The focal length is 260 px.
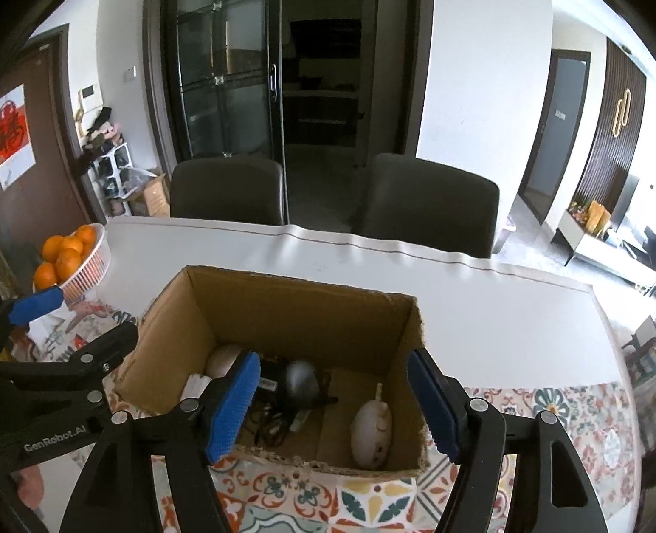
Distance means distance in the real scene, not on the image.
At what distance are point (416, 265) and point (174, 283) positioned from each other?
40.4 centimetres

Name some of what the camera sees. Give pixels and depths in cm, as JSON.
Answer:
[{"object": "box", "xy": [287, 314], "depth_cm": 25.8}, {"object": "cream deer toy", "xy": [371, 433], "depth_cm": 19.1}]

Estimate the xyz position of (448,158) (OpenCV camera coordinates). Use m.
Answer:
(0.590, -0.545, 1.121)

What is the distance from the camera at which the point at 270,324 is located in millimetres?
276

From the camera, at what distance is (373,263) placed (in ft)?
1.569

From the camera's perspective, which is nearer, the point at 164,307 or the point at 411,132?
the point at 164,307

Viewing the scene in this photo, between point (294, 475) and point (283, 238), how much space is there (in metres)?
0.422

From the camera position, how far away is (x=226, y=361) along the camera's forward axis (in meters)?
0.288

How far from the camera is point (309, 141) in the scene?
296.6 cm

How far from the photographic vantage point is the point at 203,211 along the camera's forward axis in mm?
629

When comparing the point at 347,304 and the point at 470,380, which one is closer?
the point at 347,304

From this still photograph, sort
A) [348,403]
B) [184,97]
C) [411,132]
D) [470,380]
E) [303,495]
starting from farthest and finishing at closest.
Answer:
[184,97]
[411,132]
[470,380]
[348,403]
[303,495]

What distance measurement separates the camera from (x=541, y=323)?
36.6 cm

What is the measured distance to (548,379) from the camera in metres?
0.282

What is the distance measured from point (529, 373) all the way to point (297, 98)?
10.648 ft

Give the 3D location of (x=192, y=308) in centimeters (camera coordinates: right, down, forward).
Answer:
(-15.2, 4.5, 26.4)

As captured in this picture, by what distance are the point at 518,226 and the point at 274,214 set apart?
251.7cm

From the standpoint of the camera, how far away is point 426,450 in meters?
0.121
